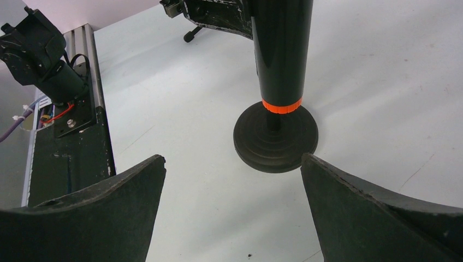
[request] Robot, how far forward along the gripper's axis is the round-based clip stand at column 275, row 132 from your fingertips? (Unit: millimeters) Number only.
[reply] 110
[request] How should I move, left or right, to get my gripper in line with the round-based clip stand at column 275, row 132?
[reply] right
